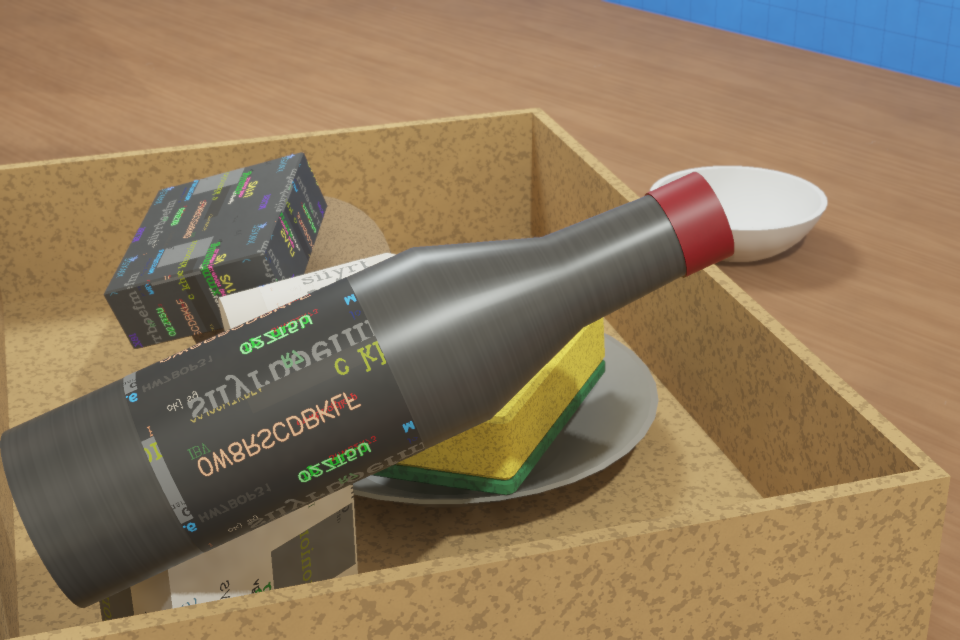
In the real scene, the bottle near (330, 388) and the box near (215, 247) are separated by 17.9 centimetres, point to point.
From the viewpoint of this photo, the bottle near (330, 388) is 44.3 centimetres away.
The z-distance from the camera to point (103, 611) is 51.1 centimetres.
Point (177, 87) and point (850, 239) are 52.8 centimetres apart.
